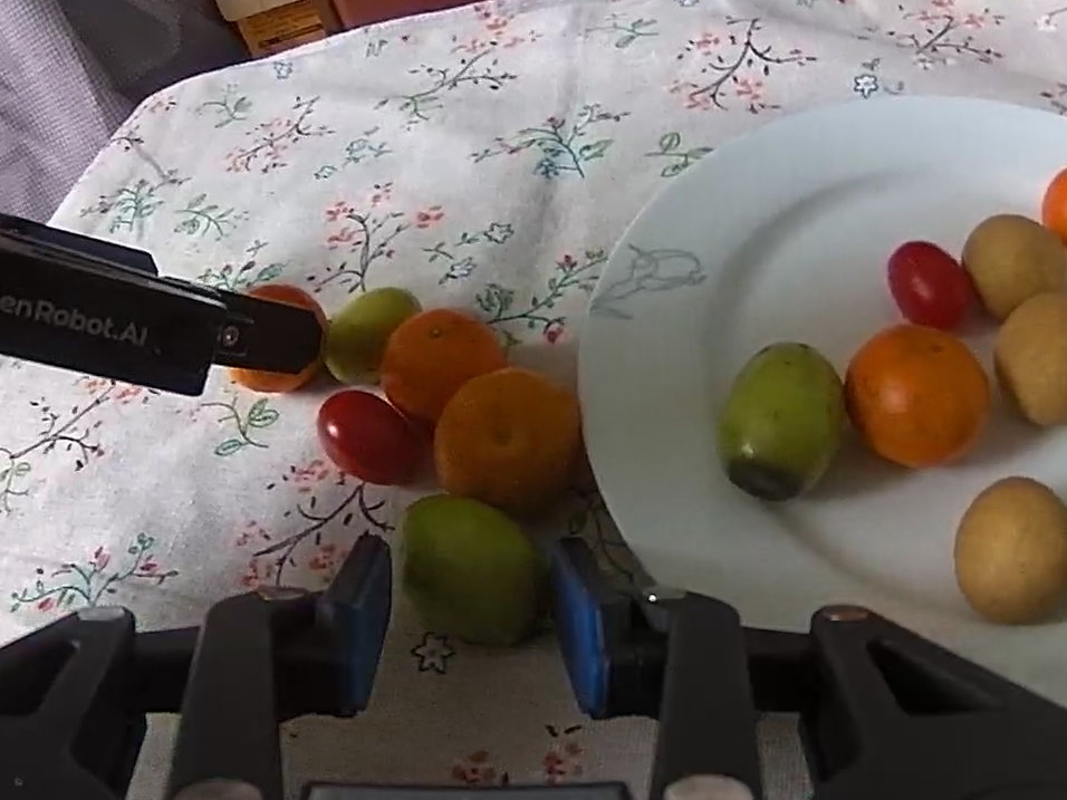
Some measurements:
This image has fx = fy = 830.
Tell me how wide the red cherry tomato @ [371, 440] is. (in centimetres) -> Probably around 1.9 cm.
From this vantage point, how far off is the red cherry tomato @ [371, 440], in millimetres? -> 203 mm, roughly.
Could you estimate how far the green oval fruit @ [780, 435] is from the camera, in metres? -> The green oval fruit @ [780, 435] sits about 0.153 m away.
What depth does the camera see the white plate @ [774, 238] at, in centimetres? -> The white plate @ [774, 238] sits about 21.8 cm away.
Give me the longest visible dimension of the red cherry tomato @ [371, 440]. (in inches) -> 1.1 in, roughly.
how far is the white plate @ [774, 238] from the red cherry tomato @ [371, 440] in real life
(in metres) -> The distance is about 0.122 m.
